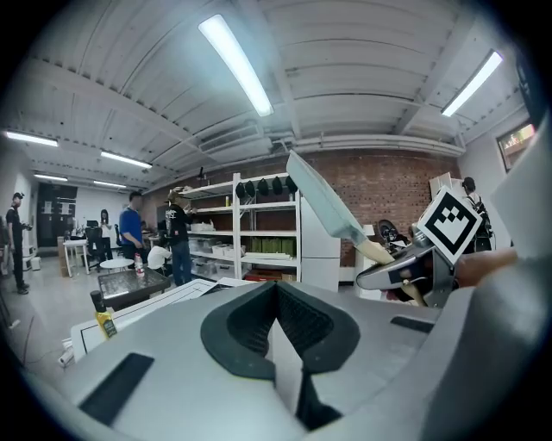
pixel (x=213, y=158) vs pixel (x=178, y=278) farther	pixel (x=213, y=158)
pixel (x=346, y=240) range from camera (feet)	6.7
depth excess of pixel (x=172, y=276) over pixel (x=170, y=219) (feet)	1.0
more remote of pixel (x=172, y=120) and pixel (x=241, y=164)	pixel (x=241, y=164)
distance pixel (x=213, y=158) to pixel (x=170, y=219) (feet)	4.9
